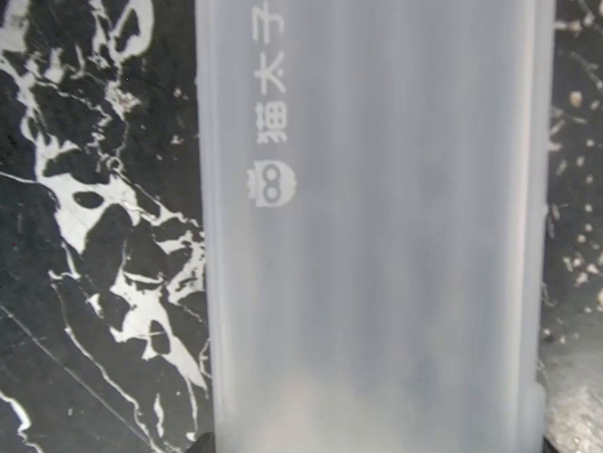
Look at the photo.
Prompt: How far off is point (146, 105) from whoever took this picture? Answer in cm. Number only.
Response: 11

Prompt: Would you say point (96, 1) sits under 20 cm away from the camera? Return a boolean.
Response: True

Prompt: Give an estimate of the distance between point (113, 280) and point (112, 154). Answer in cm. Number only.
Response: 3

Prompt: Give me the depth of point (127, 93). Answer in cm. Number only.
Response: 11

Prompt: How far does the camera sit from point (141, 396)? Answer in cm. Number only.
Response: 12

